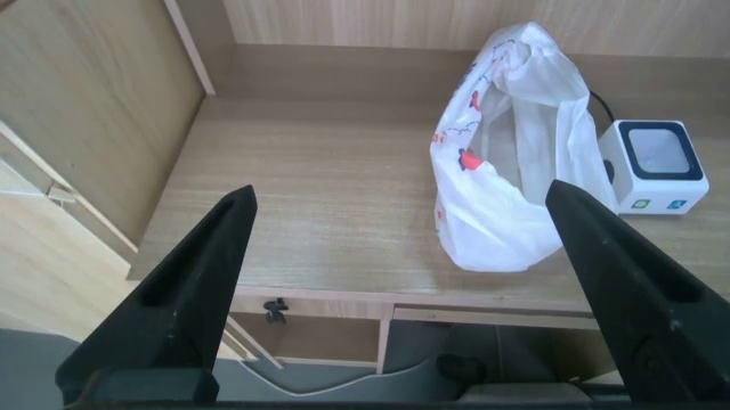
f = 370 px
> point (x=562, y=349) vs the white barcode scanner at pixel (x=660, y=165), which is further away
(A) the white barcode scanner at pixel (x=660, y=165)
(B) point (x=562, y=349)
B
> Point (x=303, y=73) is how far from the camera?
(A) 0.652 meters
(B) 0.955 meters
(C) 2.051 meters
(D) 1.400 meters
A
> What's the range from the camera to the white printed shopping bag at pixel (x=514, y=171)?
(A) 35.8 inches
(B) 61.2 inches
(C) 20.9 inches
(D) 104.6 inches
C
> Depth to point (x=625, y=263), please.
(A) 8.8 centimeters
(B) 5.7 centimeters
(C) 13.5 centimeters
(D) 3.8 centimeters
A
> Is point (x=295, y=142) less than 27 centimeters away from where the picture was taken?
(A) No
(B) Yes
A
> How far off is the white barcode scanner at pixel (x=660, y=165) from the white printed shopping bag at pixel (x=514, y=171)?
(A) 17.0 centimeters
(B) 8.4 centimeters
A
